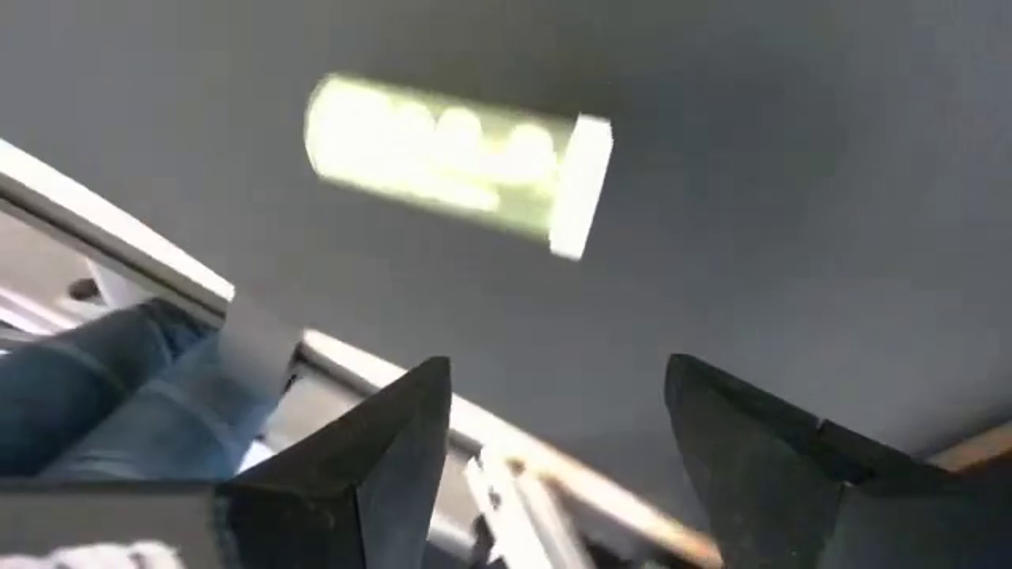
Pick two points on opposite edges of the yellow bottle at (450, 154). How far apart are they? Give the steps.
Actual size ≈ 7.2 cm
Edge pixels: (305, 118), (600, 192)
Apparent size = sqrt((600 - 305)^2 + (192 - 118)^2) = 304 px
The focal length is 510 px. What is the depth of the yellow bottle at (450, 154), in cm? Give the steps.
Distance = focal length * actual size / apparent size = 510 * 7.2 / 304 = 12.1 cm
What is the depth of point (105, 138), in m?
0.145
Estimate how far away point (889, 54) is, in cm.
9.5
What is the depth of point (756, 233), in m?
0.122
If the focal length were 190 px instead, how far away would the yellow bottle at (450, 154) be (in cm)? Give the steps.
Distance = focal length * actual size / apparent size = 190 * 7.2 / 304 = 4.5 cm
